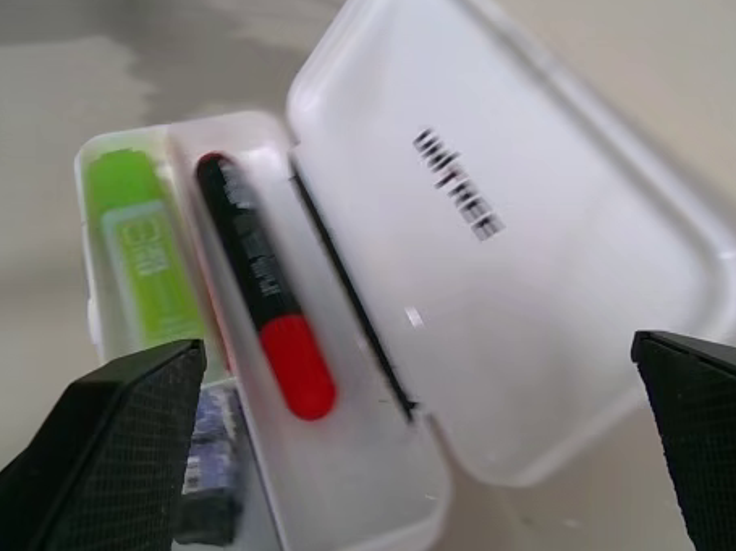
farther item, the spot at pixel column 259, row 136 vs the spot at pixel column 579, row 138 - The spot at pixel column 259, row 136.
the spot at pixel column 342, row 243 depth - 25 centimeters.
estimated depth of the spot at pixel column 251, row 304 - 22 centimeters.
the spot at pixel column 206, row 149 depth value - 28 centimeters.
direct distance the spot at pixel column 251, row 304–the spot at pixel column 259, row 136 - 11 centimeters.
